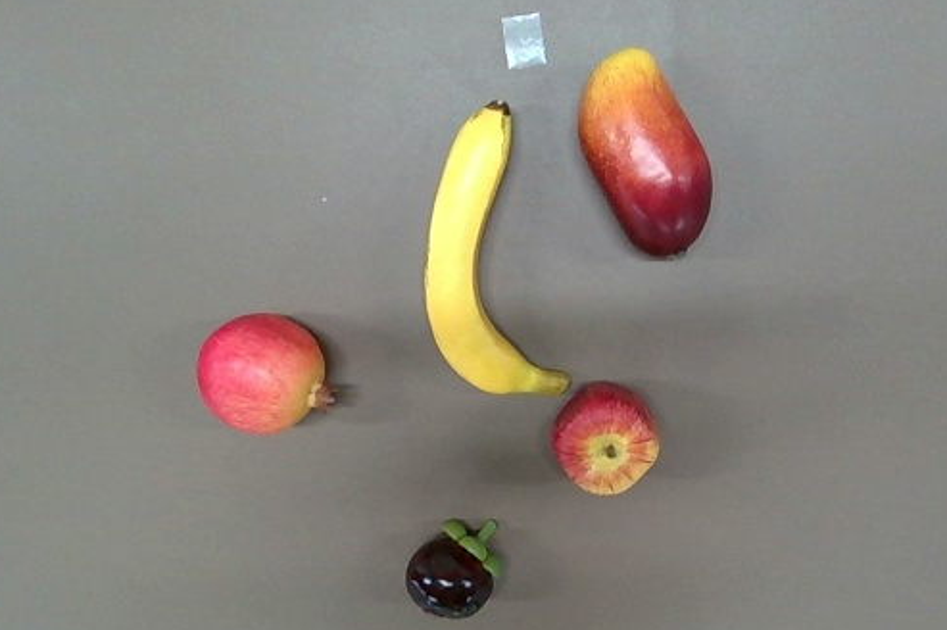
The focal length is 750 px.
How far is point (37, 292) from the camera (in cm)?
51.2
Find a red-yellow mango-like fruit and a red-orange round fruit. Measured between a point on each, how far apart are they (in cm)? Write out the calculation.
Red-yellow mango-like fruit: at (646, 150), depth ≈ 42.1 cm
Red-orange round fruit: at (262, 373), depth ≈ 45.3 cm
Gap in the image plane ≈ 26.1 cm
Depth gap = 45.3 − 42.1 = 3.2 cm
Straight-line distance = √(gap in the image plane² + depth gap²) = √(26.1² + 3.2²) = 26.3 cm
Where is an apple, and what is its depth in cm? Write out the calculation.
Pixel: (606, 438)
Opposite edges: (568, 401), (643, 476)
Size in the image = √((643 − 568)² + (476 − 401)²) = 106 px
Real size ≈ 6.7 cm
Distance = focal length × real size ÷ size in the image = 750 × 6.7 ÷ 106 = 47.4 cm
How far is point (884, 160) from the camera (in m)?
0.467
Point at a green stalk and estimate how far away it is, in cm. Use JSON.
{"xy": [469, 542], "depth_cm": 52.1}
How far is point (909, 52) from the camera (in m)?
0.450
